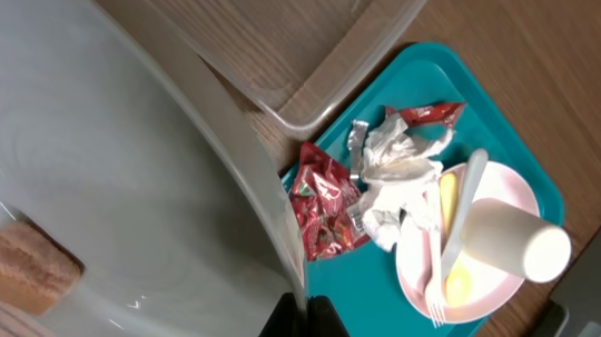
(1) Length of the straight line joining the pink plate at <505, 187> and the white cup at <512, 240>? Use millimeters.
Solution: 80 millimeters.
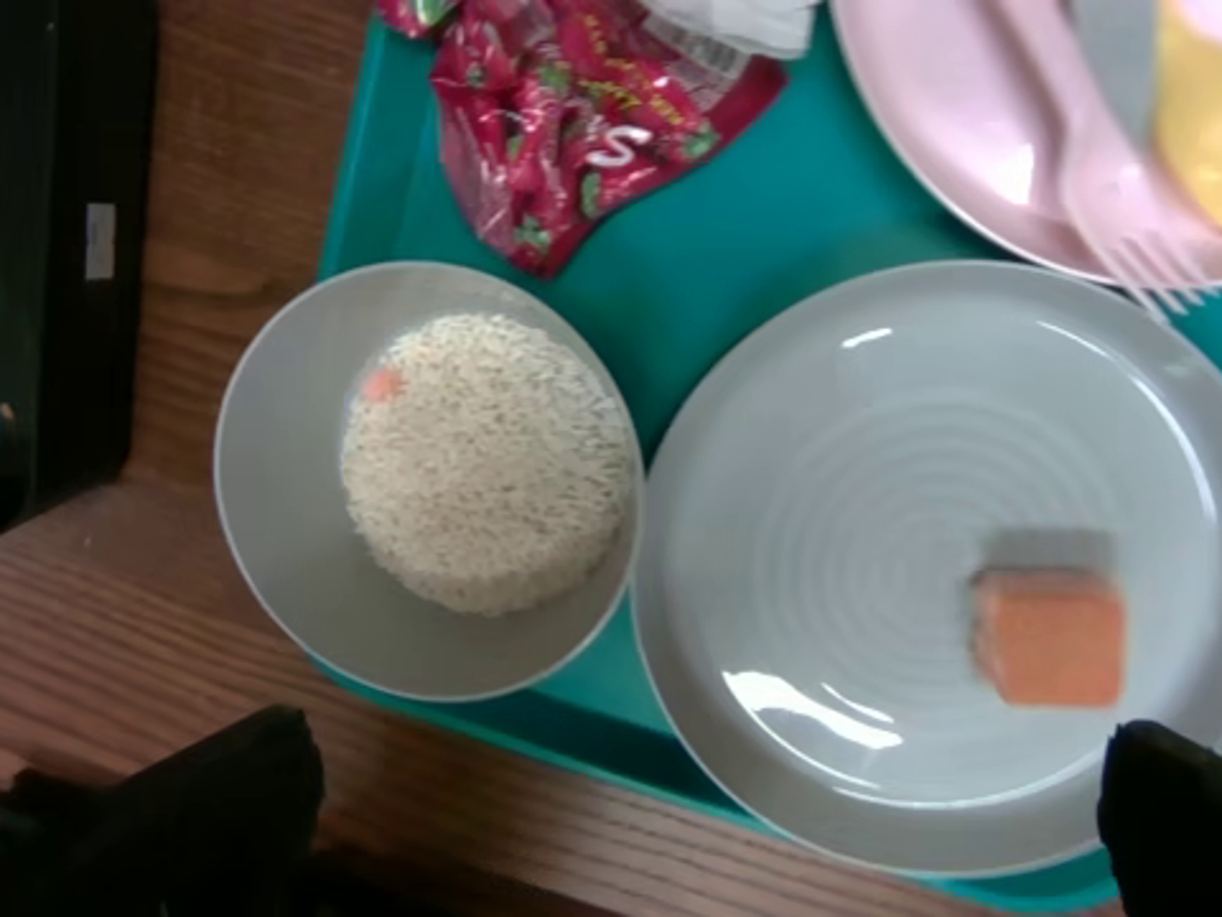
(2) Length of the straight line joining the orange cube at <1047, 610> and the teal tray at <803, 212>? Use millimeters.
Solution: 133 millimeters.
